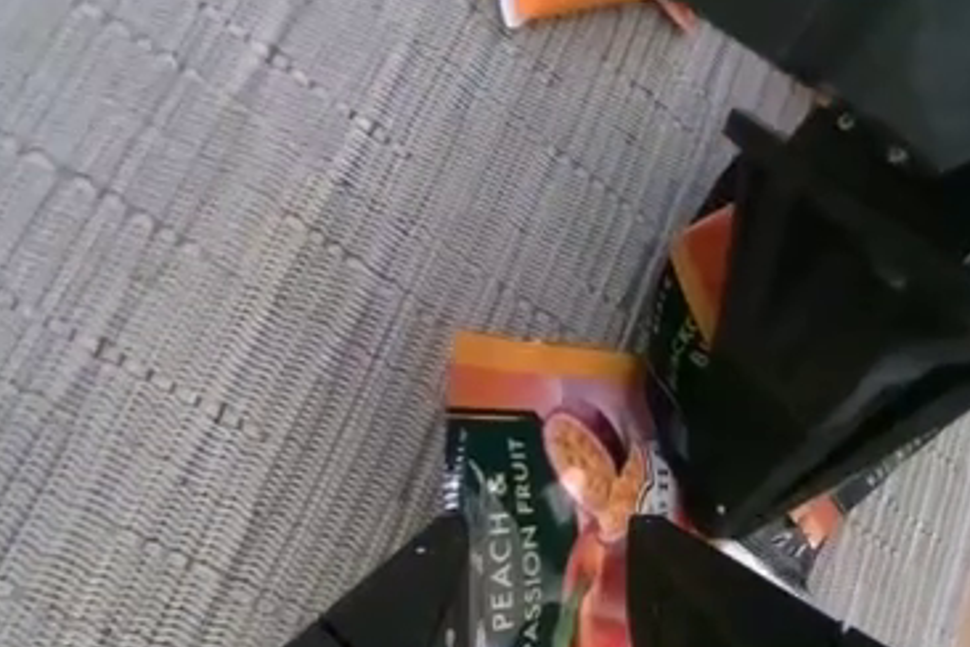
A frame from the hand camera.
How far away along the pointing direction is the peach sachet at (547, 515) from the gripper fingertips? 3.8 centimetres
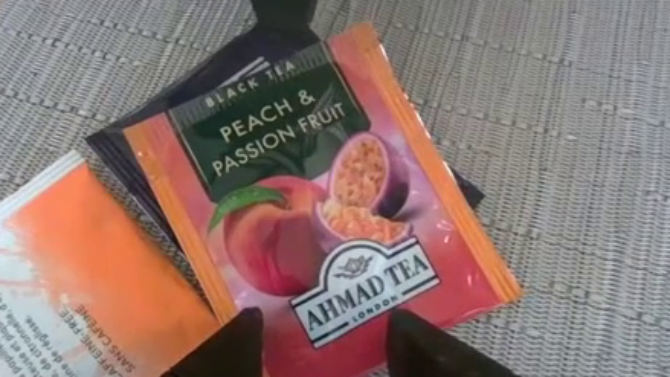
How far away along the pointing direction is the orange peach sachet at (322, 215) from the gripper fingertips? 1.3 centimetres
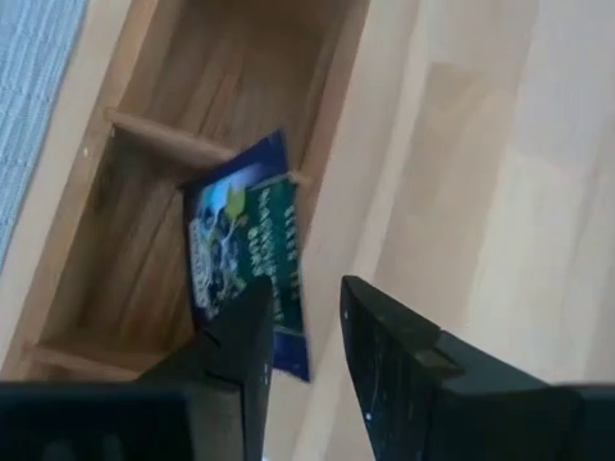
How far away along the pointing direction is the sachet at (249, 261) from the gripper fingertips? 1.5 centimetres
